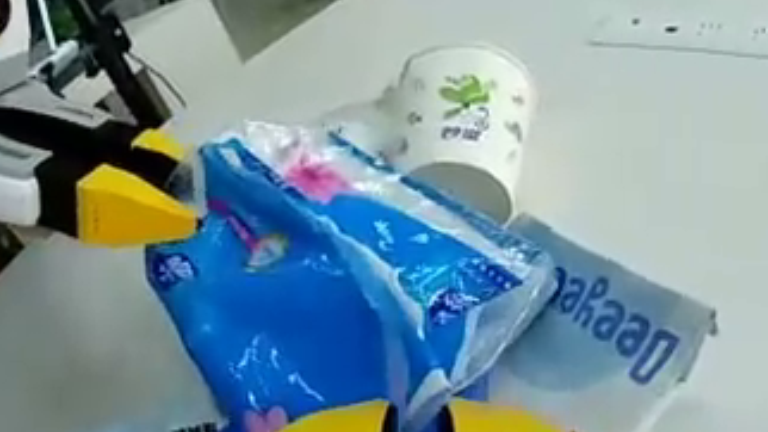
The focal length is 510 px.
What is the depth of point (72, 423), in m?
0.22
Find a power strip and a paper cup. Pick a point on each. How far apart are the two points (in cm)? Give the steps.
Power strip: at (621, 34), depth ≈ 34.2 cm
Paper cup: at (461, 96), depth ≈ 22.3 cm
Offset across the image ≈ 15.3 cm
Depth offset = 34.2 − 22.3 = 11.9 cm
Distance = √(offset across the image² + depth offset²) = √(15.3² + 11.9²) = 19.4 cm
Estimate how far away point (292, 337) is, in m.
0.15
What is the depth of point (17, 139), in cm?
19.2
